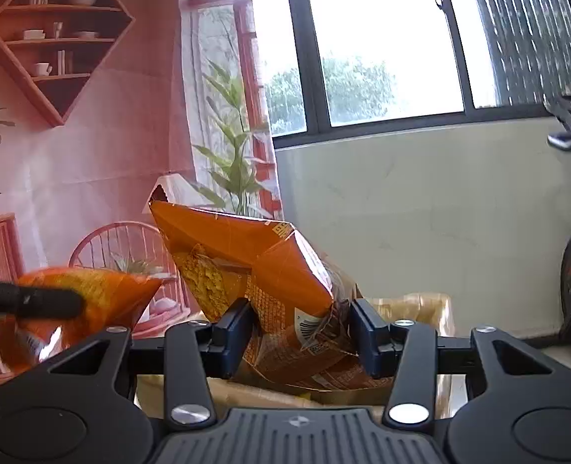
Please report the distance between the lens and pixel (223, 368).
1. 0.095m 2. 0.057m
1
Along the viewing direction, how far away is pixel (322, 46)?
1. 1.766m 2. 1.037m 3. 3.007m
1
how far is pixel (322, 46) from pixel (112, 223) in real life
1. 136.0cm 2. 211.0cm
1
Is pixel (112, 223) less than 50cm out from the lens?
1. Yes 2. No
2
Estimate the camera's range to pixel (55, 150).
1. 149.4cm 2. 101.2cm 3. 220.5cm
2
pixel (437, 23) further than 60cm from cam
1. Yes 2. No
1
